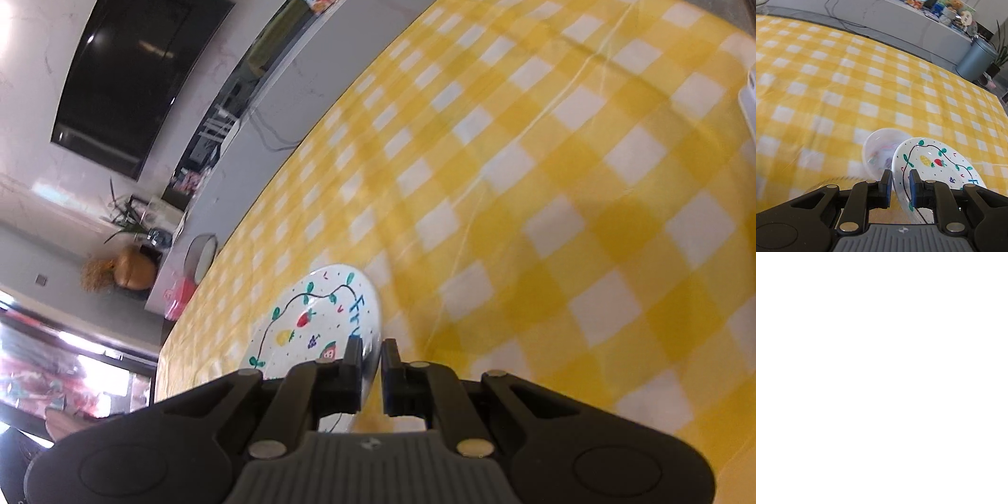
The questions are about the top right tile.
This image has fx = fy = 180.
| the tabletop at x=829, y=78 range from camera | 309 mm. |
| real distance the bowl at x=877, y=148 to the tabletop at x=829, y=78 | 158 mm. |
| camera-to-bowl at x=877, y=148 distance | 249 mm. |
